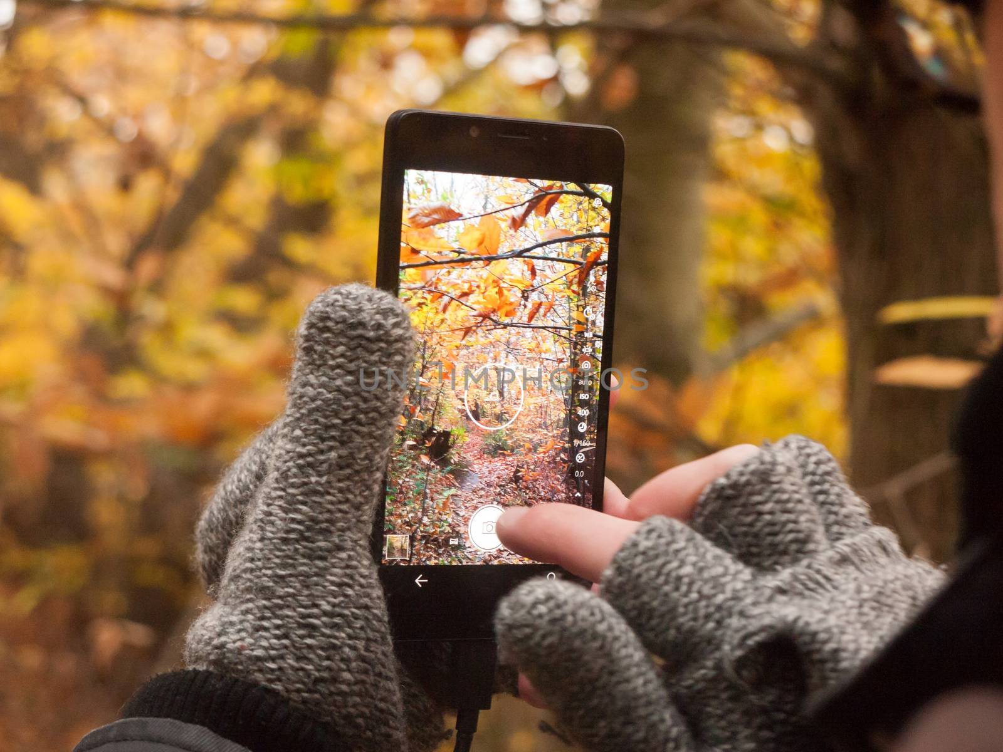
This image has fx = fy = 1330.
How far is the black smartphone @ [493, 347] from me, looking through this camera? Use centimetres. 36.6 centimetres
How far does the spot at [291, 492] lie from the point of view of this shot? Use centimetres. 32.8 centimetres
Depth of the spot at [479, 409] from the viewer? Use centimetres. 36.6 centimetres
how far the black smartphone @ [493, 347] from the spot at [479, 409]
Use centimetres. 1.7 centimetres
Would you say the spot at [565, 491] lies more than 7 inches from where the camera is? Yes
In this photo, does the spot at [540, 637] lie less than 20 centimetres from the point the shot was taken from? No
